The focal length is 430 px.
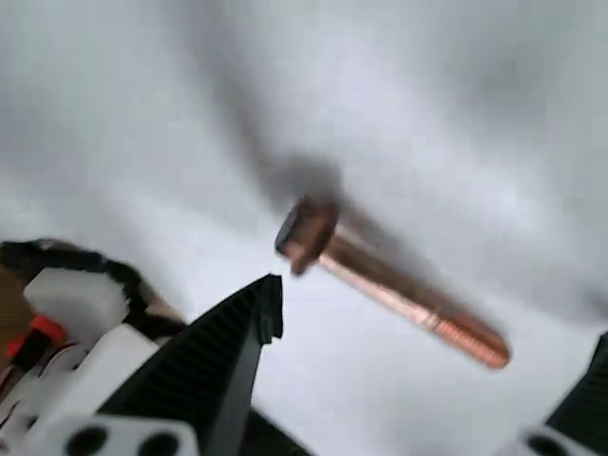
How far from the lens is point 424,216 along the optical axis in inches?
4.60

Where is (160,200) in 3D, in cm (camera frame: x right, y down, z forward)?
(-5.3, -1.0, 15.8)

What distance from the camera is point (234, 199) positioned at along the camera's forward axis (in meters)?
0.14

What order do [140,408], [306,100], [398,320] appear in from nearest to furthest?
[140,408]
[306,100]
[398,320]

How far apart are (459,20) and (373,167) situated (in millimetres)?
40

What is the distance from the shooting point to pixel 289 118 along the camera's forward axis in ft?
0.36

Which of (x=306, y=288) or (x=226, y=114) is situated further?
(x=306, y=288)

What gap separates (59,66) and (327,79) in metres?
0.09

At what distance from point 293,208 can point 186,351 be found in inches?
2.12

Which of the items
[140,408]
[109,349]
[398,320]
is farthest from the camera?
[109,349]

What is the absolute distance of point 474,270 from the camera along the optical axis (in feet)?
0.41

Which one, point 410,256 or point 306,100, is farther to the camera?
point 410,256

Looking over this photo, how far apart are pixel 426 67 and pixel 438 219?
0.04 m

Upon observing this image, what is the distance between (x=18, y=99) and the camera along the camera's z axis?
14.9cm

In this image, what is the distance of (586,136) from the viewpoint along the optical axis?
8.7cm

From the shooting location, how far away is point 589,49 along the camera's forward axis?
0.08 meters

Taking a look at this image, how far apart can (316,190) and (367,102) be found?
0.109 feet

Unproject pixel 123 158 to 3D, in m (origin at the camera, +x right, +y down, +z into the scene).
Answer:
(-0.063, -0.024, 0.149)

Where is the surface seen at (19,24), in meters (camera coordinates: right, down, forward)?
(-0.084, -0.060, 0.125)

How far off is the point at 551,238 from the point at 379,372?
3.94 inches

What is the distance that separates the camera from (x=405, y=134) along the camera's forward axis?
4.01 inches

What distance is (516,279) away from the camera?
12.1 cm
